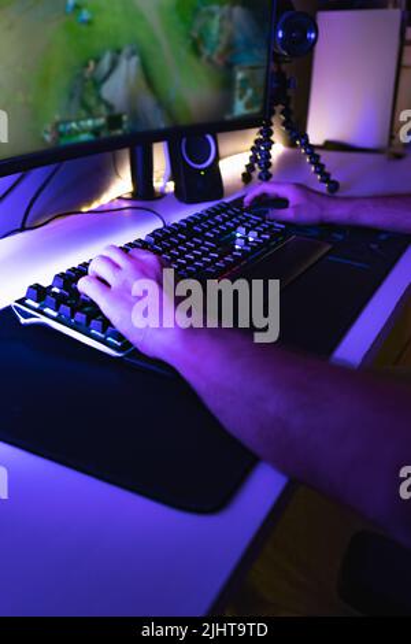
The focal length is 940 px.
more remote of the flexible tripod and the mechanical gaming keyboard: The flexible tripod
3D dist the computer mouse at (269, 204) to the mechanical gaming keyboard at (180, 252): 11.9 in
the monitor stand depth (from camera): 58.0 in
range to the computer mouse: 55.6 in
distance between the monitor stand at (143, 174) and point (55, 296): 19.0 in
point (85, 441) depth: 35.9 in
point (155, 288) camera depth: 40.7 in
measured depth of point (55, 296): 40.9 in
